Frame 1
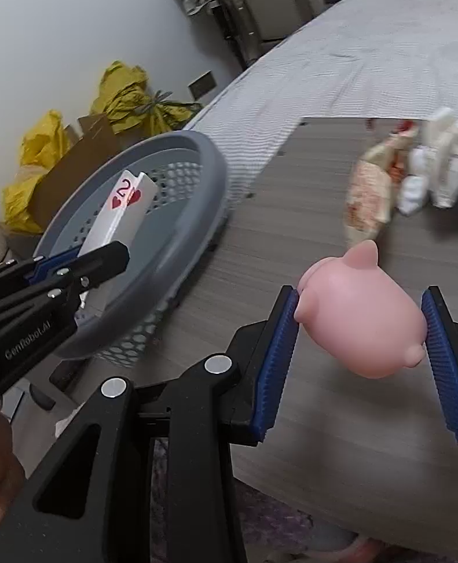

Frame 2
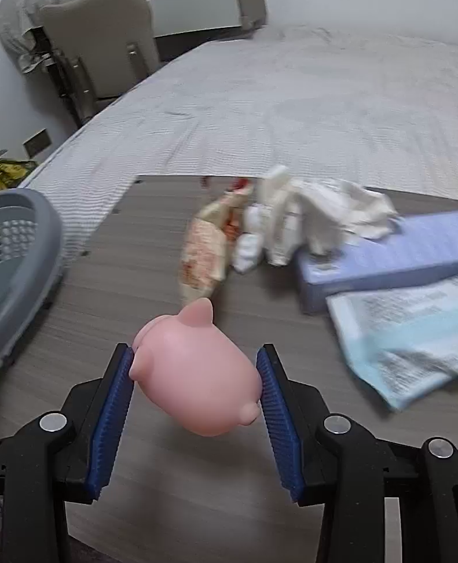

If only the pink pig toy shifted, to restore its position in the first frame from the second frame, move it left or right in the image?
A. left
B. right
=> B
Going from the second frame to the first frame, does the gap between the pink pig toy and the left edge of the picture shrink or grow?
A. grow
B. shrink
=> A
